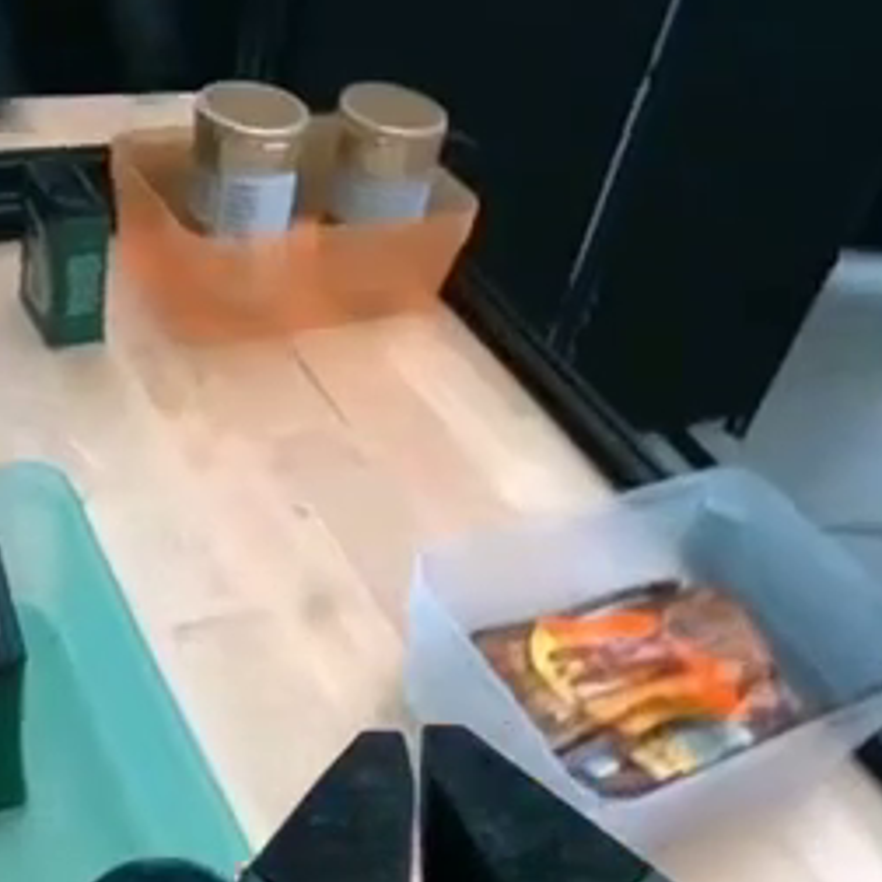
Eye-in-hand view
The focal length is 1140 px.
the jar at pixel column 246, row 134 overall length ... 8.1 centimetres
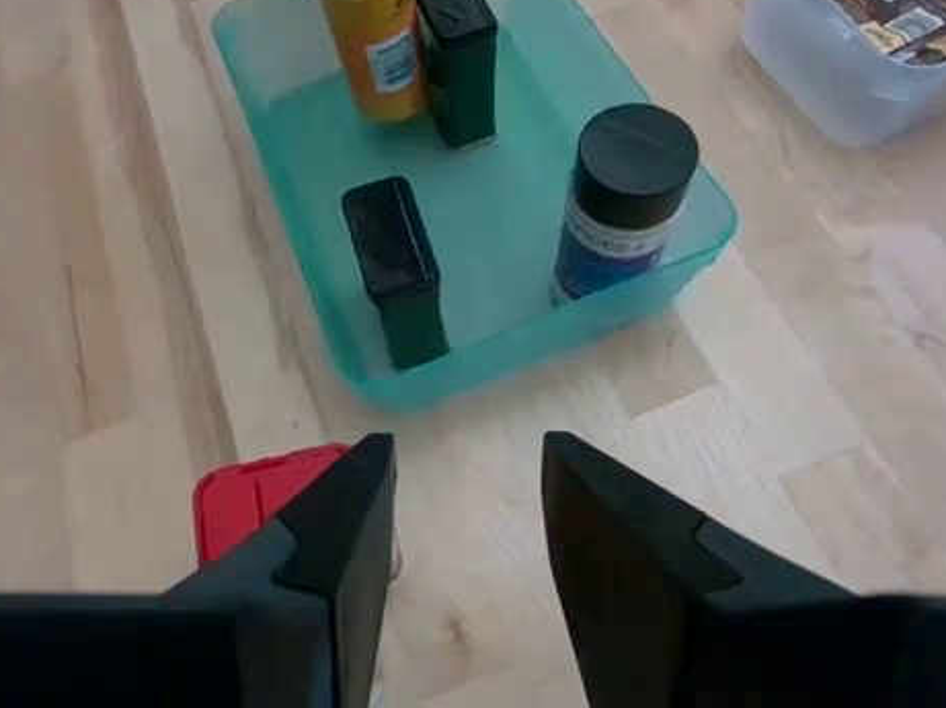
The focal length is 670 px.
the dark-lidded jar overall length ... 7.6 centimetres
